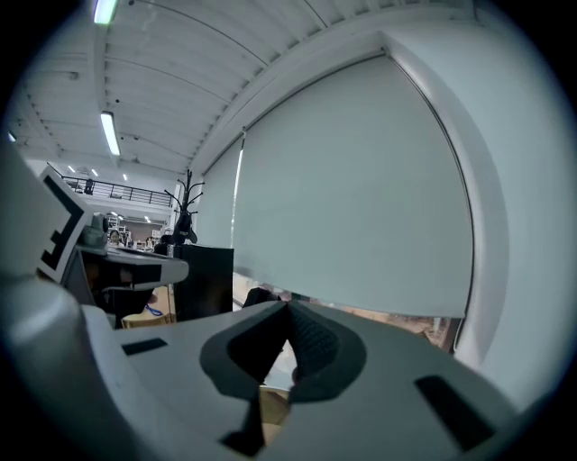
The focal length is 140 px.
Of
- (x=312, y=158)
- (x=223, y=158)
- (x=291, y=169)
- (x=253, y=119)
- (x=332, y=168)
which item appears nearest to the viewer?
(x=332, y=168)

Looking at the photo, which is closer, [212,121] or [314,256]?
[314,256]

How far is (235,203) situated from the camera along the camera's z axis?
131.5 cm

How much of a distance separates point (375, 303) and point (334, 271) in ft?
0.795

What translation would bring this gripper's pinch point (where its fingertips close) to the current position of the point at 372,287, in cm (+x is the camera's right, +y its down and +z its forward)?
(36.7, 19.0, 41.9)

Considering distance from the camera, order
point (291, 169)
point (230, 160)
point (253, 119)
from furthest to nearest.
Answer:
point (230, 160) > point (253, 119) > point (291, 169)

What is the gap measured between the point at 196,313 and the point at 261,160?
1.278 m

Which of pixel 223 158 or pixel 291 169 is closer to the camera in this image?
pixel 291 169

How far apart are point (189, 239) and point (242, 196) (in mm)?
631

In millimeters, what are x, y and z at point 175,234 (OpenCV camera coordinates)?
(-947, 14, 912)

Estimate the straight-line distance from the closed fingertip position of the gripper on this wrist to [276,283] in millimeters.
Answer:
826

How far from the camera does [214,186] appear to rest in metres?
1.807

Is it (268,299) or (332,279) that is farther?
(268,299)

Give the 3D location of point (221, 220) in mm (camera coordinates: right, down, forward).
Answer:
(-828, -151, 1497)

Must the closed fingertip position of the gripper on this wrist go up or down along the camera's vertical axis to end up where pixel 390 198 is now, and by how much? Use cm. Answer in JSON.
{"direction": "up", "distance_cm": 20.5}

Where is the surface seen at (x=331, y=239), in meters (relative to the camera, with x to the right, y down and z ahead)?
(0.203, 0.036, 0.675)

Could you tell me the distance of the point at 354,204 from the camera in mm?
614

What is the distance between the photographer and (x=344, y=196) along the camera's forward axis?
2.126ft

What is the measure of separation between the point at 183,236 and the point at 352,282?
1268mm

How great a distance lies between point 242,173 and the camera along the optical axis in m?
1.300

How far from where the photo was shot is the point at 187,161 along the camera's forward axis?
79.58 inches

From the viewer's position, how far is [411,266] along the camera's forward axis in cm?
43.9

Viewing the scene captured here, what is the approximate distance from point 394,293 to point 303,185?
29.18 inches

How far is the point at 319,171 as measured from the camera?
751 mm

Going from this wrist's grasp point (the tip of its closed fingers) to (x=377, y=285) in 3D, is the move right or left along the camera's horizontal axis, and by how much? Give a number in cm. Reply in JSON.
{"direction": "right", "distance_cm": 38.2}

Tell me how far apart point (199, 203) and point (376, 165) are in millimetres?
2715

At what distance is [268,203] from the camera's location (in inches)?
39.46
